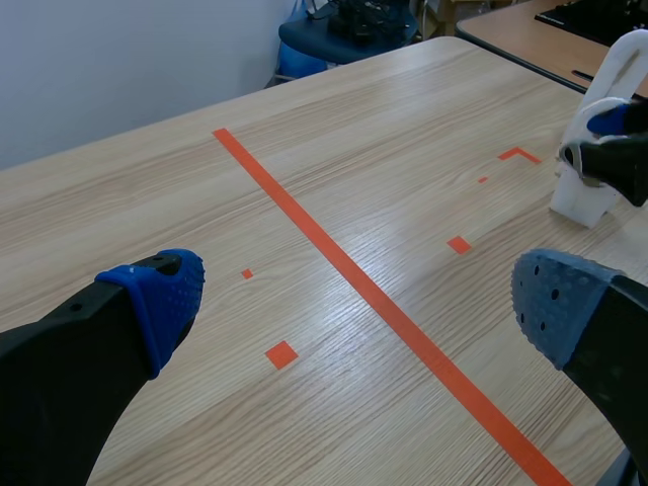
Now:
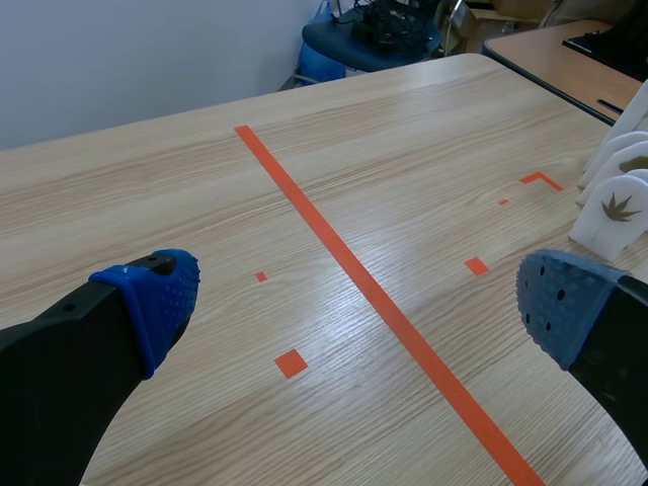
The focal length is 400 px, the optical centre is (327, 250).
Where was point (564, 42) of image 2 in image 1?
[536, 16]
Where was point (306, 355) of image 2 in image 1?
[296, 346]
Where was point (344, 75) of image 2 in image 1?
[323, 70]
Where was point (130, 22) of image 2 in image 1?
[105, 38]
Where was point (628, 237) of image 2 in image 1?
[606, 202]
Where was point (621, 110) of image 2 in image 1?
[592, 78]
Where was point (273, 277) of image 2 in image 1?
[259, 274]
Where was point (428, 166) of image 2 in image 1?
[407, 151]
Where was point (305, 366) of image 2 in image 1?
[295, 356]
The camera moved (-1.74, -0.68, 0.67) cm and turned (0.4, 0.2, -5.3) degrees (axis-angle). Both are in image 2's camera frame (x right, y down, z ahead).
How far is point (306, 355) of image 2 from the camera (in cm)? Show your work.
Same point in image 1: (296, 346)
Lens distortion: small
With the camera's turn undone = (296, 346) rotated by (-0.4, -0.2, 5.3) degrees = (286, 346)
Parallax in x = 286 - 306 = -20 px
Pixels from centre = 286 - 327 = -41 px
Depth = (focal length × move right - pixels from centre × move ahead) / parallax = (400 × (-1.74) - (-41) × 0.67) / (-20) = (-696 - (-27.47)) / (-20) = -668.53 / (-20) = 33.4 cm
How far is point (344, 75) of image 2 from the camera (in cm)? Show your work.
Same point in image 1: (323, 70)
Lens distortion: small
With the camera's turn undone = (323, 70) rotated by (-0.4, -0.2, 5.3) degrees = (338, 74)
Parallax in x = 338 - 344 = -6 px, too small to triangulate
Depth ≈ 164.3 cm
